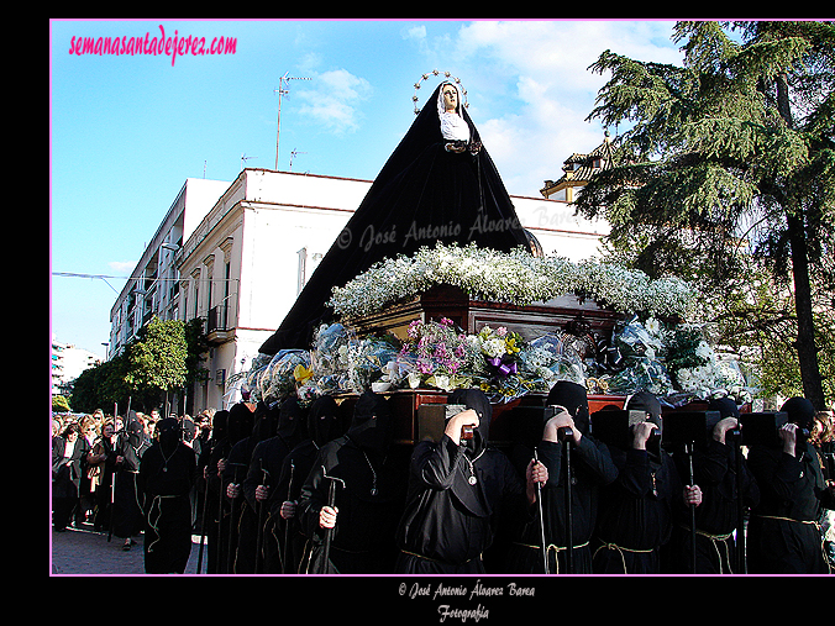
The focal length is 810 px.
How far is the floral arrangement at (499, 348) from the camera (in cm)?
502.0
